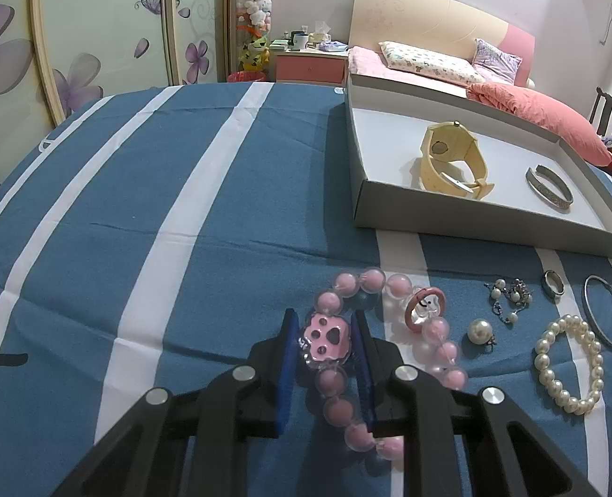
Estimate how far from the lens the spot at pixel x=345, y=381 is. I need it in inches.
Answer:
About 4.3 in from the camera.
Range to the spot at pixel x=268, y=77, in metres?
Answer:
1.735 m from the camera.
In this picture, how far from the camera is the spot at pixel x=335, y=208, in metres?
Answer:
0.181 m or so.
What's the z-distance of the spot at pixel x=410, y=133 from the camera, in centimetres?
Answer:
About 25.9 cm from the camera.
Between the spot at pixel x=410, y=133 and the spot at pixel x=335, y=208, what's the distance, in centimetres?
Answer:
About 14.7 cm apart.
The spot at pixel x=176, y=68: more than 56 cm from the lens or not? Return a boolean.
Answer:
True
